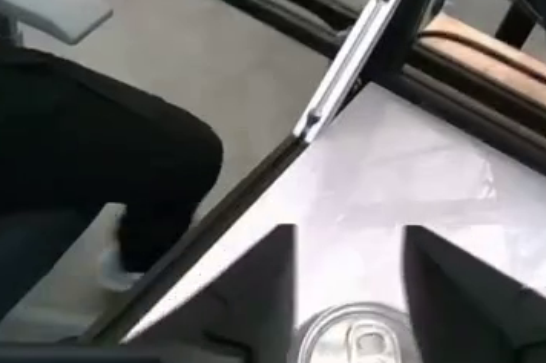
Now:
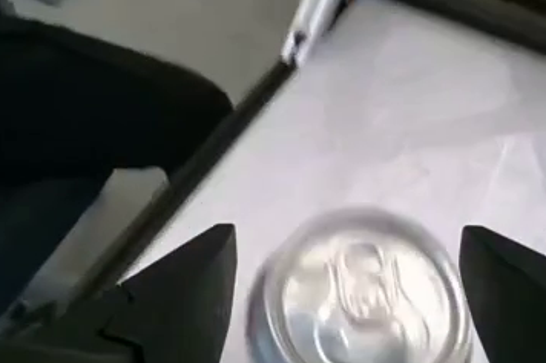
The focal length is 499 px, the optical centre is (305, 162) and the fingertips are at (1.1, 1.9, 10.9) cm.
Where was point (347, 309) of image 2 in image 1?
out of view
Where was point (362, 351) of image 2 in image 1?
out of view
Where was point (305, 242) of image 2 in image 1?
[326, 323]
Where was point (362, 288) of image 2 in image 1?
out of view
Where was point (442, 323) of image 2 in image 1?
out of view
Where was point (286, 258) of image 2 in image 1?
[312, 336]
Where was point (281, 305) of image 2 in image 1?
out of view
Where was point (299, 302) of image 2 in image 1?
out of view
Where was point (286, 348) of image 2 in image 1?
out of view
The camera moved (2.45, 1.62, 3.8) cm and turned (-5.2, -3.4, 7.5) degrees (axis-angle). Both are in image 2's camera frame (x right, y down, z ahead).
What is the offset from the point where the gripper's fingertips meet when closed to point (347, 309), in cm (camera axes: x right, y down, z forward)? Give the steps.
Same point in image 1: out of view, so can't triangulate
Depth ≈ 12.6 cm
Right of the camera = (x - centre x) * depth / focal length = (347 - 305) * 12.6 / 499 = 1.1 cm
Down from the camera = (y - centre y) * depth / focal length = (309 - 162) * 12.6 / 499 = 3.7 cm
Offset = (right, down, depth) - fingertips = (1.1, 3.7, 12.6) - (1.1, 1.9, 10.9) = (0.0, 1.8, 1.7) cm
Between the fingers? no
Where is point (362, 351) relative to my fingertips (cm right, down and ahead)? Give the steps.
Same point in image 1: out of view, so can't triangulate
Depth ≈ 11.9 cm
Right of the camera = (x - centre x) * depth / focal length = (362 - 305) * 11.9 / 499 = 1.4 cm
Down from the camera = (y - centre y) * depth / focal length = (351 - 162) * 11.9 / 499 = 4.5 cm
Offset = (right, down, depth) - fingertips = (1.4, 4.5, 11.9) - (1.1, 1.9, 10.9) = (0.3, 2.6, 1.0) cm
Between the fingers? no
